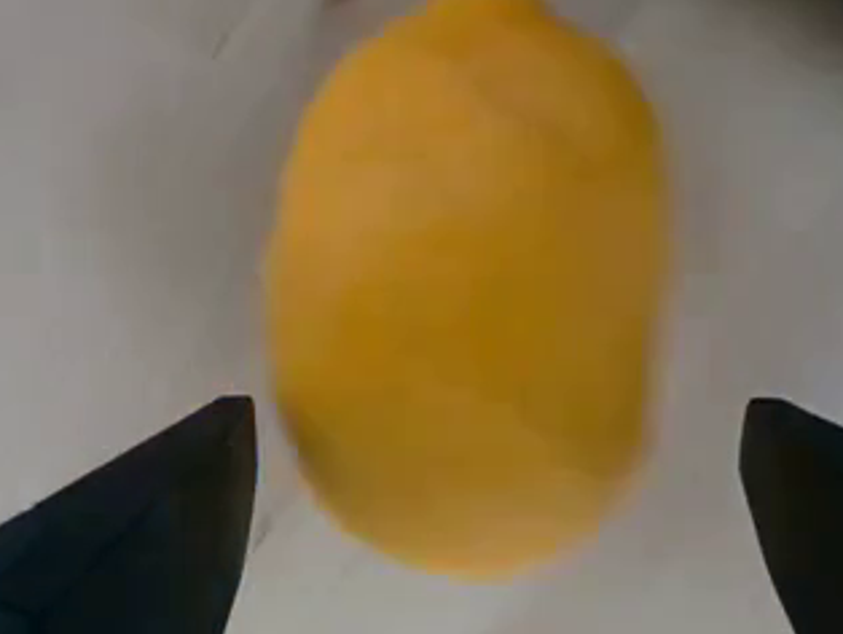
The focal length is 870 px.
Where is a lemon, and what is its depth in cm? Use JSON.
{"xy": [468, 272], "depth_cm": 9.6}
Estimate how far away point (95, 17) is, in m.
0.125
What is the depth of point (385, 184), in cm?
9.7
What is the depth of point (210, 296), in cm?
13.9
